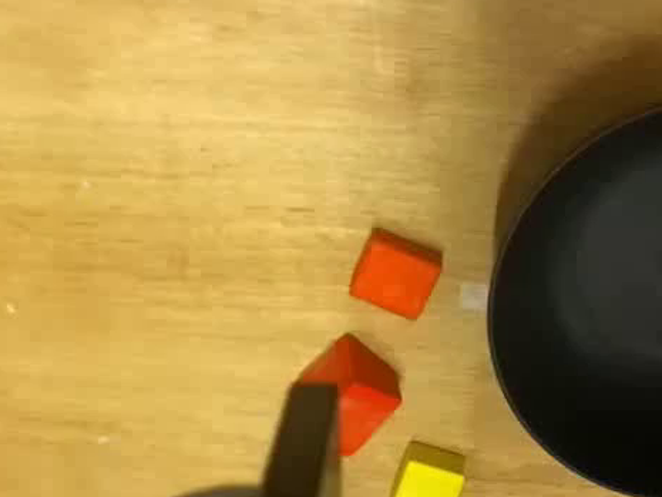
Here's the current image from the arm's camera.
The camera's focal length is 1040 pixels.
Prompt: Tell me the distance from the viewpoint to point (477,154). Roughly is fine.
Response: Close to 45 cm.

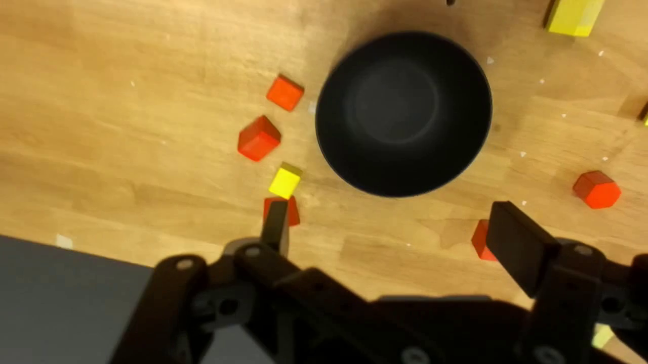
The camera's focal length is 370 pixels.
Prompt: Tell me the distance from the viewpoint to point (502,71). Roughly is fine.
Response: Close to 40 cm.

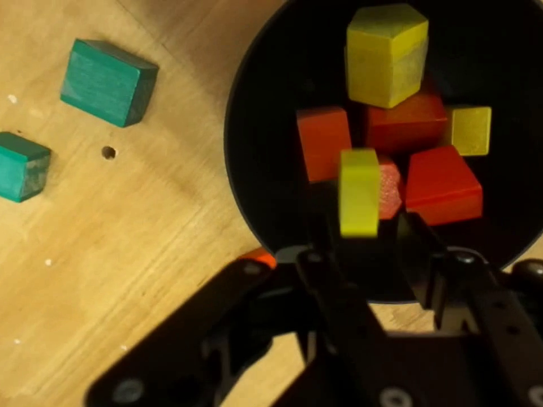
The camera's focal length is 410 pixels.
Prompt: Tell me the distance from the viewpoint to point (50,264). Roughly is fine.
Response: Close to 32 cm.

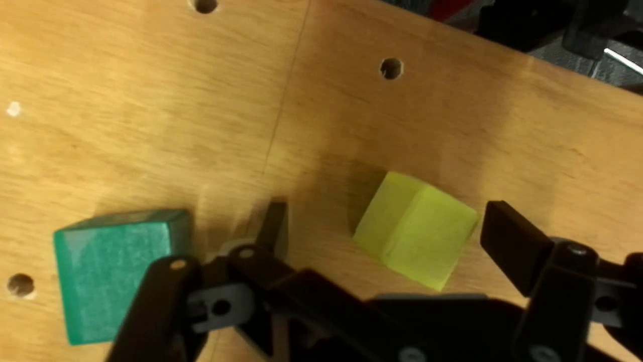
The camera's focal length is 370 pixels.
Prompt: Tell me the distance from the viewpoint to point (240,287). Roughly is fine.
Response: Close to 11 cm.

